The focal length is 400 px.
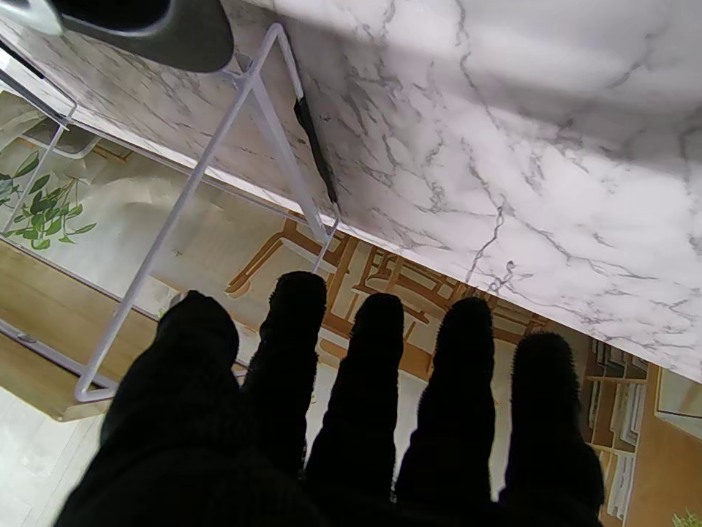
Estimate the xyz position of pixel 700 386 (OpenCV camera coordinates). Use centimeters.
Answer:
(60.2, 21.3, 69.8)

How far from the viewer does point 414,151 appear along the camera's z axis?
227 mm

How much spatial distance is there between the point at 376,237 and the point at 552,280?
7.01 inches

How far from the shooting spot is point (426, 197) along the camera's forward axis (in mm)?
278

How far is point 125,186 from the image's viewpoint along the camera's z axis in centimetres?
77.3

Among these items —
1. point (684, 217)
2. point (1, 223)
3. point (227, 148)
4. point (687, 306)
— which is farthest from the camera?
point (1, 223)

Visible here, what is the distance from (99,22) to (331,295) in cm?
64.7

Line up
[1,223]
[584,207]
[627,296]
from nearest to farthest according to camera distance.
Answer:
[584,207], [627,296], [1,223]

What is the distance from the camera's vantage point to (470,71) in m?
0.15

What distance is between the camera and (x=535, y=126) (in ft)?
0.55

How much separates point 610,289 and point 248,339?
569 mm

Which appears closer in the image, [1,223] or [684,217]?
[684,217]

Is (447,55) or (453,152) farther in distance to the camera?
(453,152)

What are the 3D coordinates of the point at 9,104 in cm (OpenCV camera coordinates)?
(-73.9, -34.4, 83.9)

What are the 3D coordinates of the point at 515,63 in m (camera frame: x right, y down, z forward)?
(0.056, -0.068, 0.142)

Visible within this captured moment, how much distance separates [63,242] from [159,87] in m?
0.60

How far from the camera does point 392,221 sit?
357 mm

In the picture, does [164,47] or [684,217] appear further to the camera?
[684,217]

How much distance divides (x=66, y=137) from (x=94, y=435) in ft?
1.98

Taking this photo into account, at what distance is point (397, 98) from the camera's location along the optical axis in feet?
0.62

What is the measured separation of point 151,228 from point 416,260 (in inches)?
21.76

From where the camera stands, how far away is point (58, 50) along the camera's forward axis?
32.7 cm

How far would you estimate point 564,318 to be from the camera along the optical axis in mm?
397
